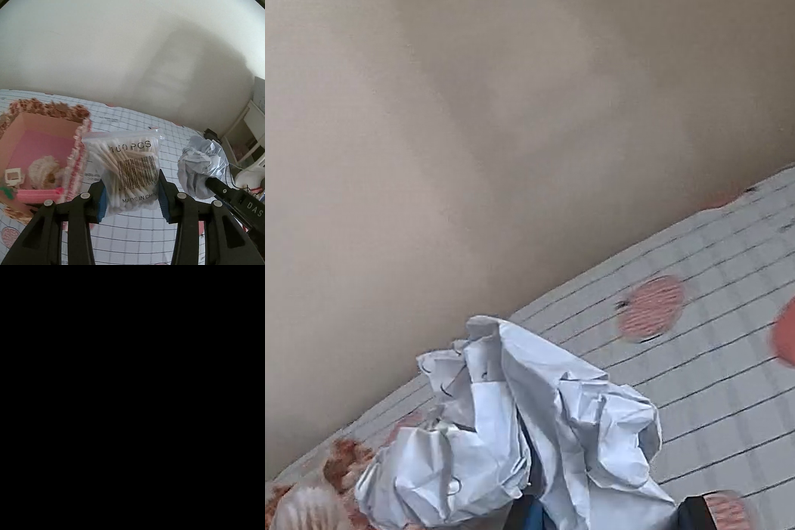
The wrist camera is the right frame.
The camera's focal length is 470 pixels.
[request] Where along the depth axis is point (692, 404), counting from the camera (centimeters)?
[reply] 29.7 cm.
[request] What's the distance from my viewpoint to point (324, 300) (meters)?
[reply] 0.598 m.
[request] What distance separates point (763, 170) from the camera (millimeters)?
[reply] 497 mm.
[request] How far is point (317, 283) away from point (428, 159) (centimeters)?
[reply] 23.2 cm.
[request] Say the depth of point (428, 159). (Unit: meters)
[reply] 0.511 m.
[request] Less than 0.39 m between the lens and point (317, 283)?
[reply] No.
